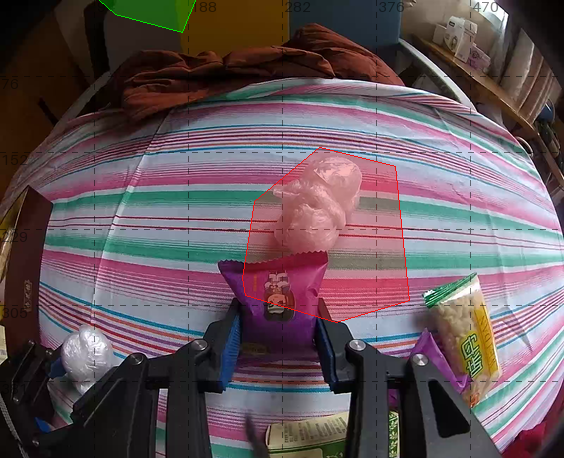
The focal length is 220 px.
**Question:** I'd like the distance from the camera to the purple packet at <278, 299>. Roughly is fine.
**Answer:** 99 millimetres

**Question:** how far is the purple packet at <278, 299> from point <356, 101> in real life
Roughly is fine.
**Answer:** 231 millimetres

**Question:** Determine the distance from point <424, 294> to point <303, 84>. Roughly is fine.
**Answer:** 241 millimetres

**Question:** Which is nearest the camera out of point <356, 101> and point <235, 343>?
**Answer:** Point <235, 343>

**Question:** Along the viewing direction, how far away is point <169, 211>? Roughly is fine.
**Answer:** 151 millimetres

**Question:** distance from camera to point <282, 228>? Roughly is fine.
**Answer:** 120 millimetres

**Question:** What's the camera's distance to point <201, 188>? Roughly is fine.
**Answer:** 157 millimetres

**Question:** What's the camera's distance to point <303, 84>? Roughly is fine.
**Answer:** 196 millimetres

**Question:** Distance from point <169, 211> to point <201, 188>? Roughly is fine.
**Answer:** 30 millimetres

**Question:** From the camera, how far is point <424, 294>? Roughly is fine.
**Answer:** 116 millimetres

